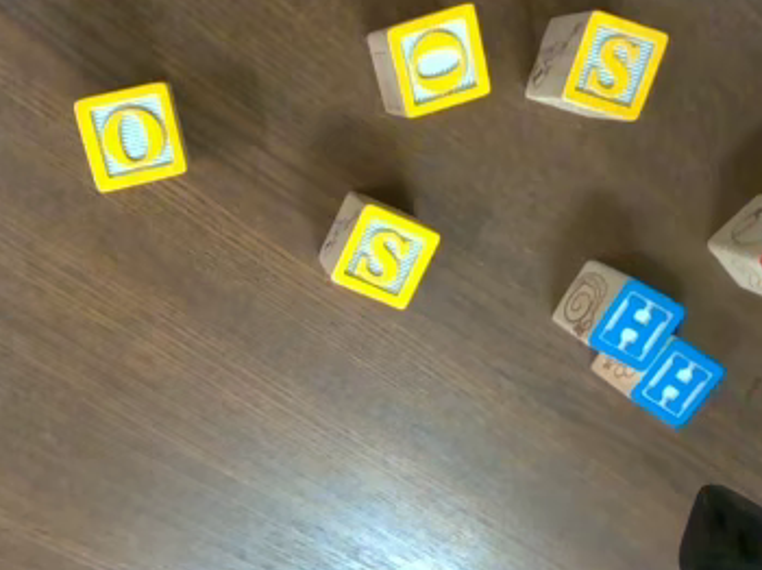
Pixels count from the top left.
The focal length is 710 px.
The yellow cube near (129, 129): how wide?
3.0 centimetres

